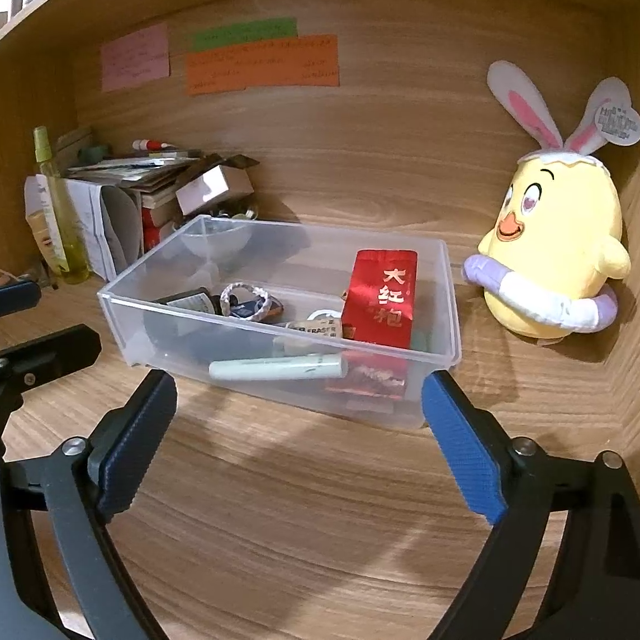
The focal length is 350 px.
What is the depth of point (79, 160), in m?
0.444
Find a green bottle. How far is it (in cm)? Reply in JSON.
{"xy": [58, 212], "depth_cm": 35.8}
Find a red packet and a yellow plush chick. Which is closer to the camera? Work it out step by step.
Red packet: pixel (379, 308), depth ~ 26.0 cm
Yellow plush chick: pixel (543, 265), depth ~ 21.9 cm
Comparison: 21.9 < 26.0
Closer: yellow plush chick
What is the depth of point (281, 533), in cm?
15.8
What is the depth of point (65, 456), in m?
0.063
